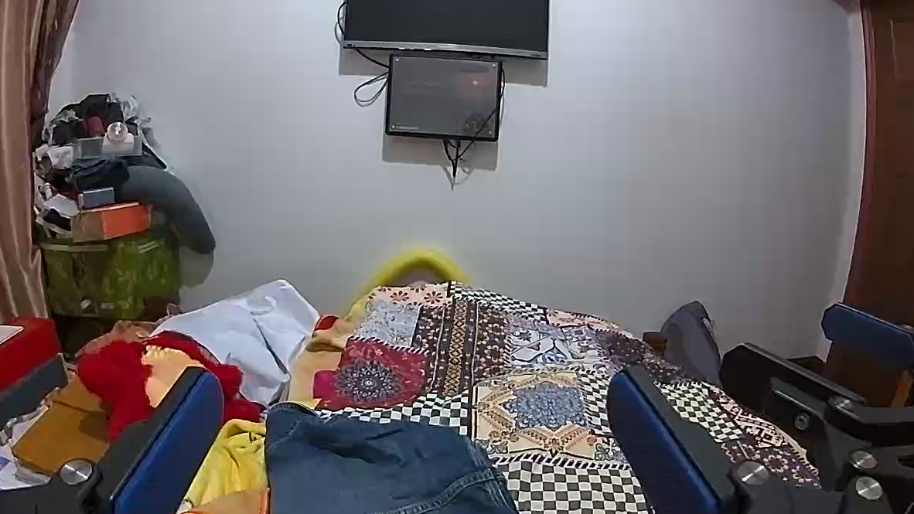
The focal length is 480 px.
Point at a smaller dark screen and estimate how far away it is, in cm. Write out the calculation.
Location: (443, 97)
Edges: (388, 93), (499, 99)
Span in pixels = sqrt((499 - 388)^2 + (99 - 93)^2) = 111 px
Physical span: about 39.7 cm
Distance = focal length * physical span / span in pixels = 480 * 39.7 / 111 = 171.7 cm
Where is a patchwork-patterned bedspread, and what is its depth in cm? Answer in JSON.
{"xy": [577, 406], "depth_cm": 65.1}
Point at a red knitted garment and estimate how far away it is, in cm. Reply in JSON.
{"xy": [136, 382], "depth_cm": 62.9}
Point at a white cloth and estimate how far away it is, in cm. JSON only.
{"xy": [260, 328], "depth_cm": 108.5}
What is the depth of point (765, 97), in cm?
160.6
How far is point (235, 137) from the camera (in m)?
1.78
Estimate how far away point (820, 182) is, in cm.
165.3
